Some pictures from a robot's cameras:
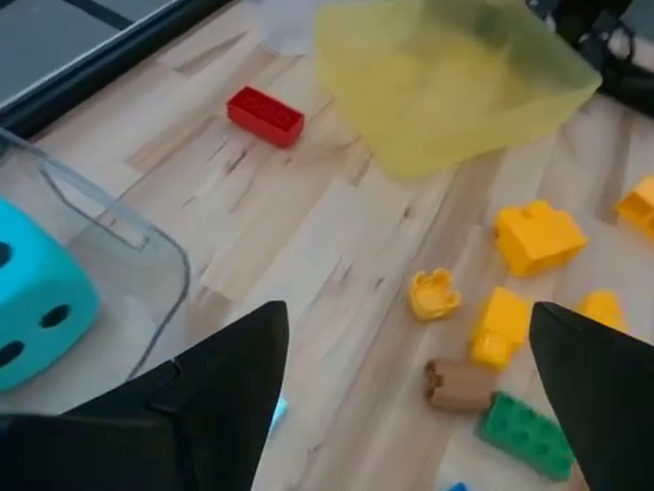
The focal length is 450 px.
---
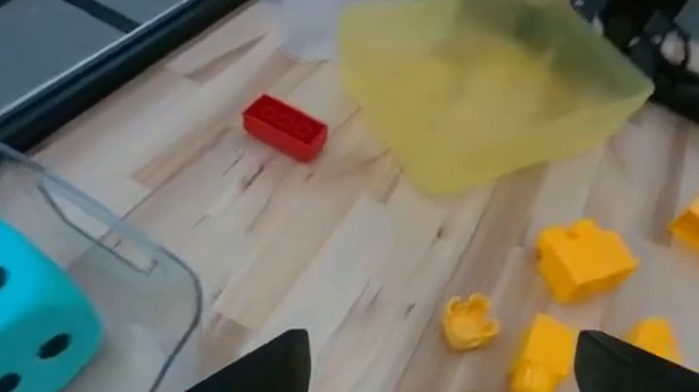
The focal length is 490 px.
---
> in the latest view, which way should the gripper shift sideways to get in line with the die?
left
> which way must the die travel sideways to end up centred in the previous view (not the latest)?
right
